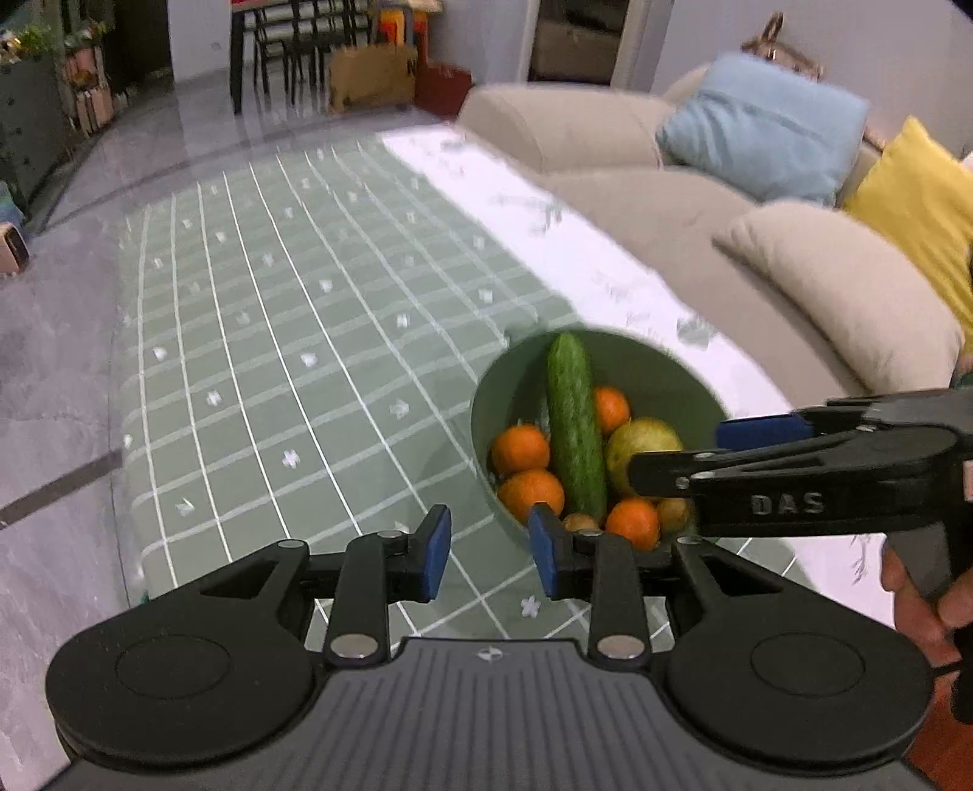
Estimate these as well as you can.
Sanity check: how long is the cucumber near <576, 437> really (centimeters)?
about 13 cm
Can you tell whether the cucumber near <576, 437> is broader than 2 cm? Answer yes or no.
yes
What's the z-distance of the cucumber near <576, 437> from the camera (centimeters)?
about 31 cm
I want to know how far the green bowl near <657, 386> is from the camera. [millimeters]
about 349 mm
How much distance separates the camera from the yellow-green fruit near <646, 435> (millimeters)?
about 312 mm
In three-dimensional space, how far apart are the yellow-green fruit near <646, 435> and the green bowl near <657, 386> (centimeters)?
about 6 cm
